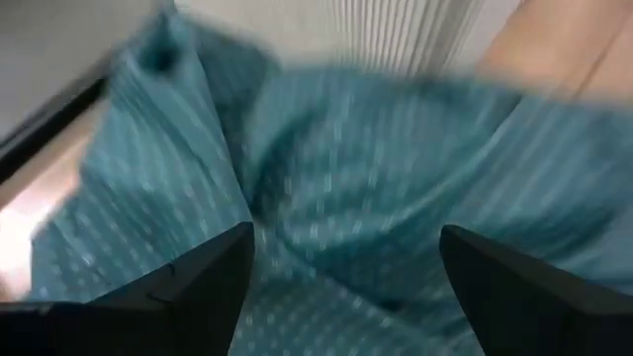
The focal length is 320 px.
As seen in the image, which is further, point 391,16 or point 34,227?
point 34,227

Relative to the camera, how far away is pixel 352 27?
0.557 ft

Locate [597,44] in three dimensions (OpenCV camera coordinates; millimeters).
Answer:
(231, -114, 263)

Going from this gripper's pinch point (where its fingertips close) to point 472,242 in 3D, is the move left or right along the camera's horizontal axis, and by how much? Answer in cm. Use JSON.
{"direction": "right", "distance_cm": 3.3}

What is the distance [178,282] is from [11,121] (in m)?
0.361

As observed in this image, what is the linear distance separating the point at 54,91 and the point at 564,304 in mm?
409

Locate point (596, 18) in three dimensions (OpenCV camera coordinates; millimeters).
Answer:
(238, -139, 272)

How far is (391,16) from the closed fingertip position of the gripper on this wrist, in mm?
105

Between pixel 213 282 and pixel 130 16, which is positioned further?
pixel 130 16

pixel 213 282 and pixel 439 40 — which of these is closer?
pixel 213 282

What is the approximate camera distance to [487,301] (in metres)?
0.082

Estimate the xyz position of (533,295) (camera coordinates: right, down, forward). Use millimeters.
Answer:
(45, 24, 67)

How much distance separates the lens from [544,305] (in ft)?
0.211

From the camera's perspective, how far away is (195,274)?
0.227 feet

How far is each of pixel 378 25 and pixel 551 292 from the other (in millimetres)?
137

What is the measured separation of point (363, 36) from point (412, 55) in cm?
2.9

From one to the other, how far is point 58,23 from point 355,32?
14.30 inches

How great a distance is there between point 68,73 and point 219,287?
1.160 ft

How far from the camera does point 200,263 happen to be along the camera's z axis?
7.4cm

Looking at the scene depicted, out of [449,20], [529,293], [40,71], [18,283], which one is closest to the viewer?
[529,293]

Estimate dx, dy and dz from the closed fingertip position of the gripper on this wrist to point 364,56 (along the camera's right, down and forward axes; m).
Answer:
(0.016, -0.091, 0.077)

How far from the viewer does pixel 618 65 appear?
25.3 cm

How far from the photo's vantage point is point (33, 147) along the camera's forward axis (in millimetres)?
287

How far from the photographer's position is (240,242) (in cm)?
9.4

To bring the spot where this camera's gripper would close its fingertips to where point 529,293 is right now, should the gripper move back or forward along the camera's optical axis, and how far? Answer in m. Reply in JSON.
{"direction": "back", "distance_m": 0.041}

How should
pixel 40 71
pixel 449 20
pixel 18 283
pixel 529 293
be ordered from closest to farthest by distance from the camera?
1. pixel 529 293
2. pixel 449 20
3. pixel 18 283
4. pixel 40 71

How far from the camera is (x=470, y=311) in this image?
0.289ft
